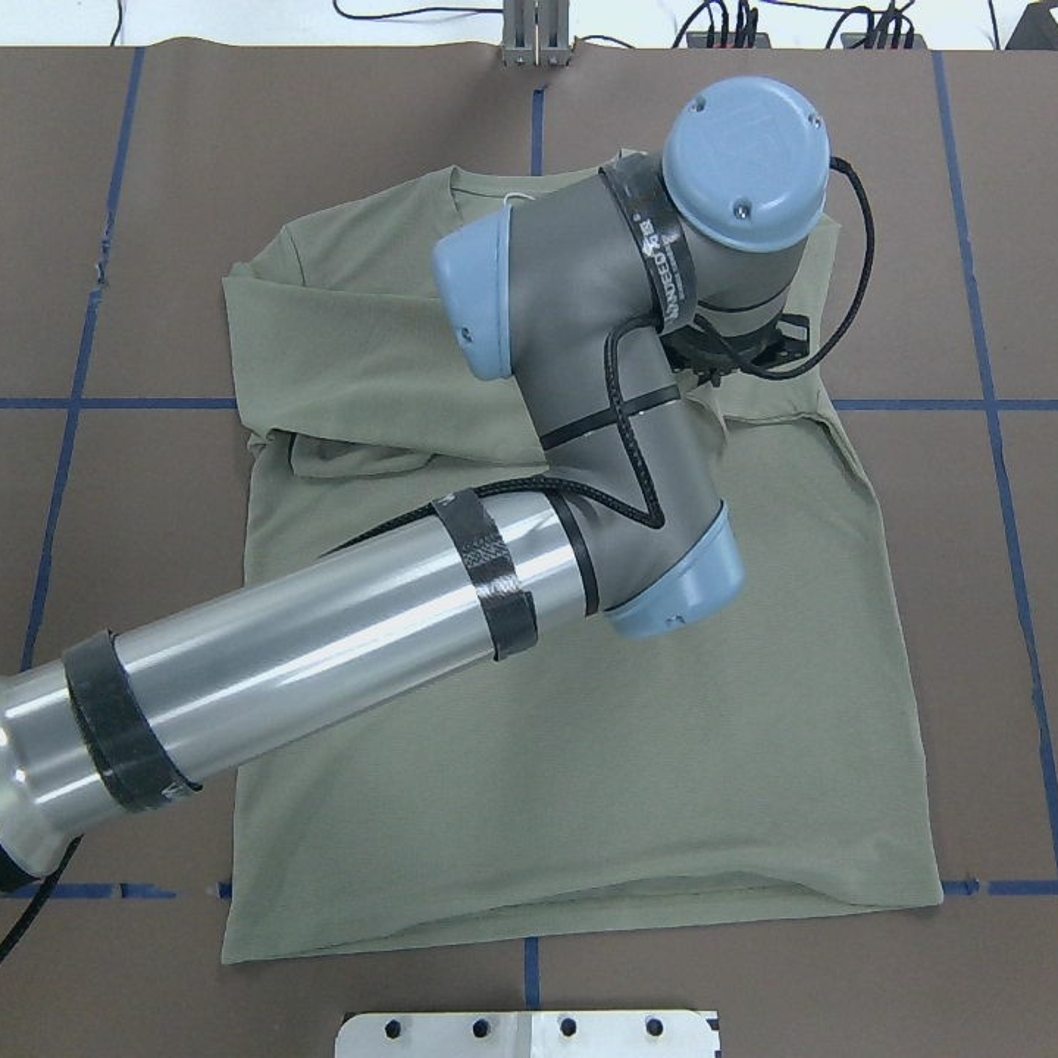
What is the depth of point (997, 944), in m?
0.748
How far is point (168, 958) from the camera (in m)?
0.738
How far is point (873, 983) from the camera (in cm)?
73.7
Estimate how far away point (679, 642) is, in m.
0.822
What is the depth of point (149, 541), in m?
0.852
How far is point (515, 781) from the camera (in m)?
0.783
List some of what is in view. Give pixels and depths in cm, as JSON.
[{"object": "black power adapter", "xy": [1044, 24], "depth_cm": 111.7}, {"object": "aluminium frame post", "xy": [535, 31], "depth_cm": 99.0}]
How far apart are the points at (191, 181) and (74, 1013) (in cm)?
71.7
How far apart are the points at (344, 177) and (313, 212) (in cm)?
5.3
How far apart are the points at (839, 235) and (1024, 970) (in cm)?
63.6
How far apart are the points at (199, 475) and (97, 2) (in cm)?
69.6
